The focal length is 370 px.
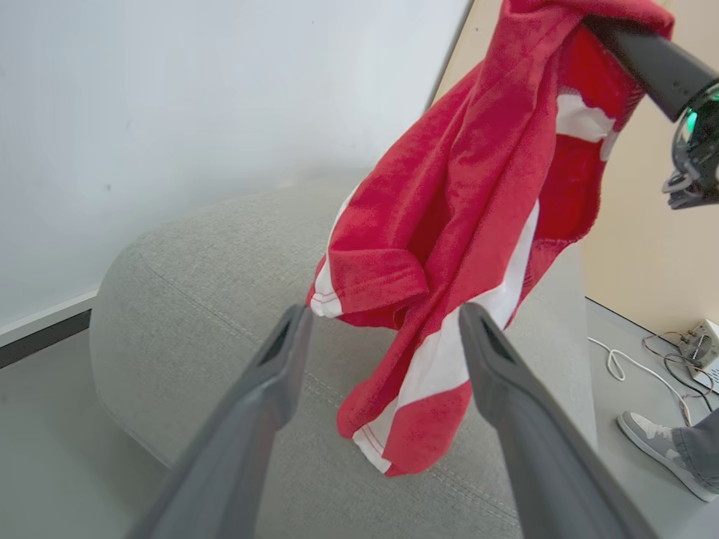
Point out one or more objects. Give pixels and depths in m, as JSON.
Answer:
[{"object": "seat", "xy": [210, 299], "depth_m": 0.350}]

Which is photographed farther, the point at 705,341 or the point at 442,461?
the point at 705,341

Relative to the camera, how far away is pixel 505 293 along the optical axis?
178 millimetres

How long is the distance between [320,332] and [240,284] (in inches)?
3.68

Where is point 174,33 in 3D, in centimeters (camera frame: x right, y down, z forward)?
(-26.5, -34.0, 53.7)

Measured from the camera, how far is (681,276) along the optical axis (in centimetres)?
146.7

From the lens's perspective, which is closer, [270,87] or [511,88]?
[511,88]

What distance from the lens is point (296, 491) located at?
0.312 metres

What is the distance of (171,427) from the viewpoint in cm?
37.1

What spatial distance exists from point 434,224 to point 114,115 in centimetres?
53.2

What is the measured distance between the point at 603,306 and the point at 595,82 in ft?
6.117

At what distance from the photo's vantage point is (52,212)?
515 millimetres

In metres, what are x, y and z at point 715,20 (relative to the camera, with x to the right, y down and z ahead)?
(1.143, -0.807, 1.076)

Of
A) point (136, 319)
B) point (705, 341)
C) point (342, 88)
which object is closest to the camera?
point (136, 319)

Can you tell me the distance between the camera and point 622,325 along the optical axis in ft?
5.281

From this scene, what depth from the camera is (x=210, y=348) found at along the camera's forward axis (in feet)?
1.097

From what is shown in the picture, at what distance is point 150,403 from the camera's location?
0.375 meters

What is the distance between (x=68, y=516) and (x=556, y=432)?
0.603 m
